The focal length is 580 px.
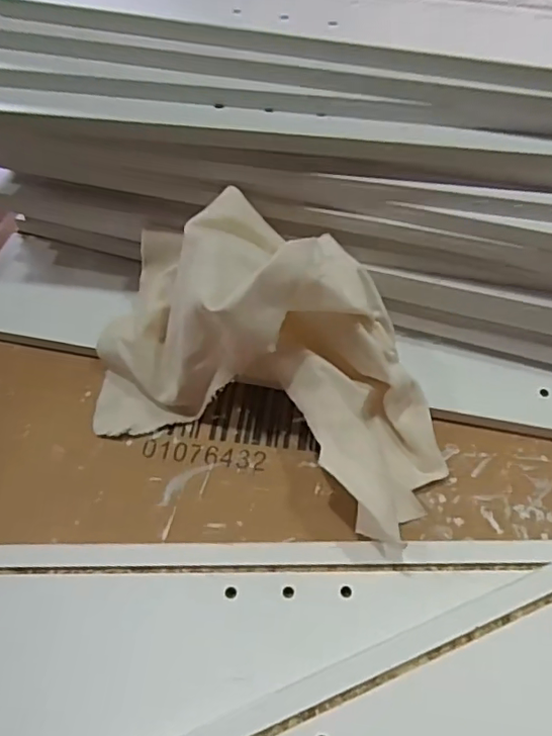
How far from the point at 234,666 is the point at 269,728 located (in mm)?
34

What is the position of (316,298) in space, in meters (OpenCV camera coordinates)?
(0.023, -0.039, 0.329)

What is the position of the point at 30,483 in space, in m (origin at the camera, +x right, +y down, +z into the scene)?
(-0.159, 0.075, 0.379)

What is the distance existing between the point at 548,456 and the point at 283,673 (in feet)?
0.713

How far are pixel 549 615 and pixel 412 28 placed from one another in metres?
0.347

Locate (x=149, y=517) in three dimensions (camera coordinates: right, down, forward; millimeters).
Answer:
(-79, 93, 364)

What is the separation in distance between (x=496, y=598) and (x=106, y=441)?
25.8 cm

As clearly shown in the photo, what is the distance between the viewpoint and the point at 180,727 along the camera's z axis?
0.284 meters

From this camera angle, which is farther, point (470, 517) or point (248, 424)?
point (248, 424)

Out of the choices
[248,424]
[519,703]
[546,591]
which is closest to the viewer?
[519,703]

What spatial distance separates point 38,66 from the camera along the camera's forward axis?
0.393 meters

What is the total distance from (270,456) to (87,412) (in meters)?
0.134

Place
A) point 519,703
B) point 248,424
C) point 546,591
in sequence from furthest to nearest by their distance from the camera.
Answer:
point 248,424
point 546,591
point 519,703

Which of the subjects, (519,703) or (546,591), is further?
(546,591)

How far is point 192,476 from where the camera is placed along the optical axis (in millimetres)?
382

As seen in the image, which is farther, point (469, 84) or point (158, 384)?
point (158, 384)

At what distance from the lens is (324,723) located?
27.9 cm

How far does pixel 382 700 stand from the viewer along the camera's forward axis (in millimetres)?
285

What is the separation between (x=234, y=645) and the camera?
1.013 ft

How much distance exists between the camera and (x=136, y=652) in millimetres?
311

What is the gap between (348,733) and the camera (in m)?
0.276

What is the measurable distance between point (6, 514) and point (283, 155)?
0.285 meters

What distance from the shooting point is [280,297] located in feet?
1.064
